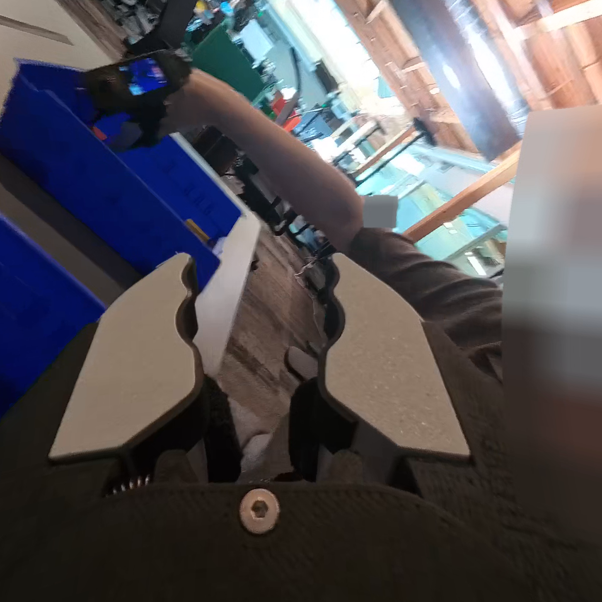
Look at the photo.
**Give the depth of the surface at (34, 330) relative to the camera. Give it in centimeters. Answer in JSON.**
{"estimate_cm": 21.0}

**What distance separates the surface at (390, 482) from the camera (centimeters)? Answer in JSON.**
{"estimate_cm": 7.0}

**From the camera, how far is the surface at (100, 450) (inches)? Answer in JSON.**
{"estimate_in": 2.3}

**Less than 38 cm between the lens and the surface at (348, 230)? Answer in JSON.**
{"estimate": false}

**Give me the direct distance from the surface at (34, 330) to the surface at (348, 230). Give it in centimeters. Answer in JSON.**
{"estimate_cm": 43.9}

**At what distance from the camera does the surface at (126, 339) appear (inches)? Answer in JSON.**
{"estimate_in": 3.2}

